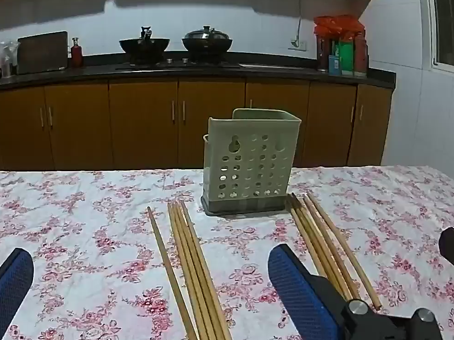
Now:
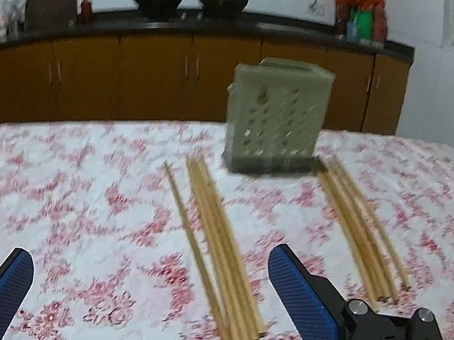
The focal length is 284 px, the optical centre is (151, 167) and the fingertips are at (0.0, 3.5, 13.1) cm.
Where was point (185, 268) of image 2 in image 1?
[165, 300]
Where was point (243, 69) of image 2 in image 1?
[215, 120]
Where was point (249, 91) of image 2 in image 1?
[221, 141]
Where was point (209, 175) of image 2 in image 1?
[188, 218]
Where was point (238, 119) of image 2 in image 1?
[212, 166]
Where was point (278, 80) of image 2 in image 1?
[248, 128]
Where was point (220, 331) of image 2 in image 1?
out of view
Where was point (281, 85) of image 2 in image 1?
[251, 133]
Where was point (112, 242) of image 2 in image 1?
[101, 278]
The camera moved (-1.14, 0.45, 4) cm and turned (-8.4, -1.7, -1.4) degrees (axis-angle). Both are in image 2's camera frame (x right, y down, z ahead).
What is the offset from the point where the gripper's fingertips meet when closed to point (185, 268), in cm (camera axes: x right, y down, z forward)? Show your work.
In image 1: (165, 300)
Lens distortion: too large to triangulate
Depth ≈ 24.0 cm
Right of the camera ≈ 3.1 cm
Down from the camera ≈ 9.0 cm
Offset = (right, down, depth) − fingertips = (3.1, 9.0, 24.0) − (0.0, 3.5, 13.1) = (3.1, 5.5, 10.9) cm
Would the fingertips close on that exact spot? no
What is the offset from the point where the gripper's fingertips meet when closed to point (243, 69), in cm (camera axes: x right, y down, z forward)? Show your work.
In image 1: (215, 120)
Lens distortion: too large to triangulate
Depth ≈ 29.7 cm
Right of the camera ≈ 10.4 cm
Down from the camera ≈ -11.2 cm
Offset = (right, down, depth) − fingertips = (10.4, -11.2, 29.7) − (0.0, 3.5, 13.1) = (10.4, -14.7, 16.6) cm
Would the fingertips close on that exact spot? no
